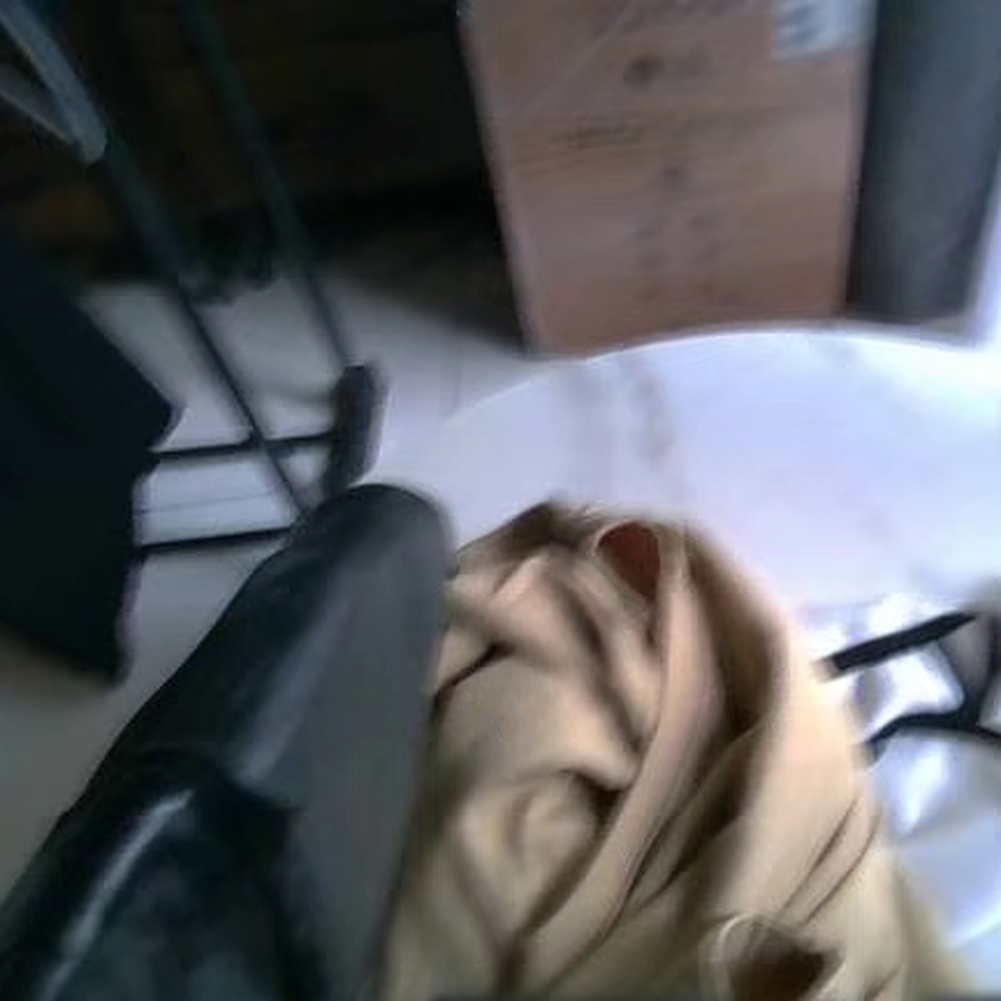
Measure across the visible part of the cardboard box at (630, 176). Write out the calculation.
Physical size ~ 37.8 cm
Endpoints: (492, 176), (856, 176)
Size in pixels = 856 - 492 = 364 px
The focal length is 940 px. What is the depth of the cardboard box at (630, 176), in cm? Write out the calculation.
Distance from the camera = focal length * physical size / size in pixels = 940 * 37.8 / 364 = 97.6 cm
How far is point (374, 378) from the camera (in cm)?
108.9
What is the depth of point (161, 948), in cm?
6.2
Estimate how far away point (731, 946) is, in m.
0.21
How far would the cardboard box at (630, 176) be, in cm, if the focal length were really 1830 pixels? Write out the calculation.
Distance from the camera = focal length * physical size / size in pixels = 1830 * 37.8 / 364 = 190.0 cm
